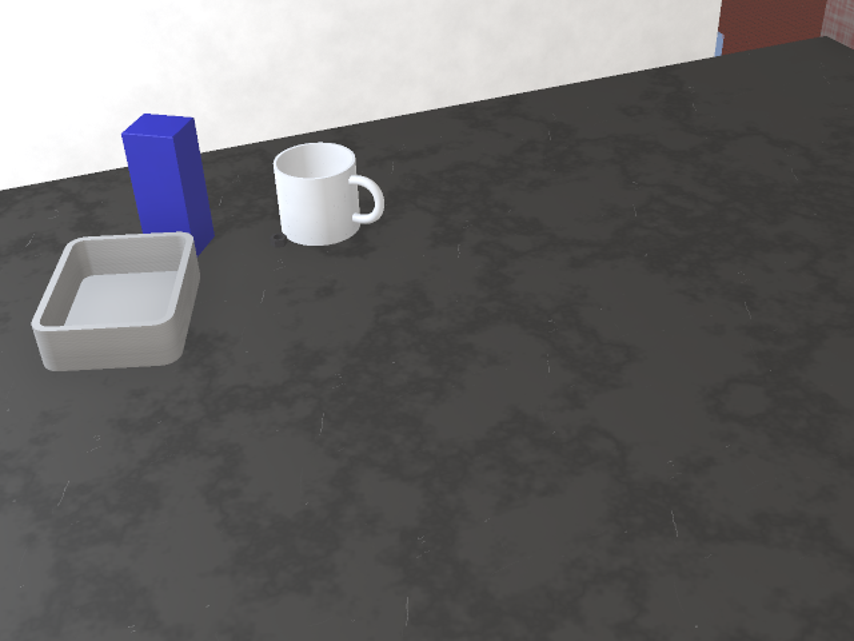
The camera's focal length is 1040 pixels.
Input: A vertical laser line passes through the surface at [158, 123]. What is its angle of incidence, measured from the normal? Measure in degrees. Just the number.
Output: 0
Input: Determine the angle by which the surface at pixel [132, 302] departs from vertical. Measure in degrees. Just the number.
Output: 90
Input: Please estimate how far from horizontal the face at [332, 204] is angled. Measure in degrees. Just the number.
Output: 90
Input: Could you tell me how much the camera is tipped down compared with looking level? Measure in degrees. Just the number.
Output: 35
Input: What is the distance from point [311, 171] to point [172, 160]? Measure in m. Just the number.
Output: 0.173
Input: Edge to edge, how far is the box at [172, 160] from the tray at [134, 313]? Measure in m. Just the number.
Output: 0.018
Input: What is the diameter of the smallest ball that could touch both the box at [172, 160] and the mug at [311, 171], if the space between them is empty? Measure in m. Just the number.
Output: 0.072
